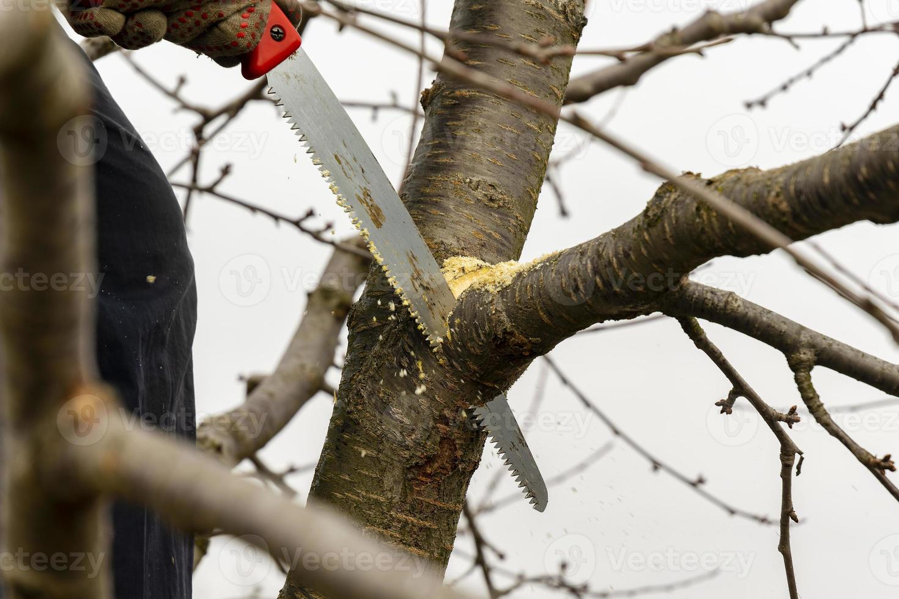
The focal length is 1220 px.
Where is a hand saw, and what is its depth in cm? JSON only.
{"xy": [375, 214], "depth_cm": 71.2}
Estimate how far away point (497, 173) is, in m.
0.76
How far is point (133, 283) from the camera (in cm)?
71.0
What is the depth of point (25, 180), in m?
0.35
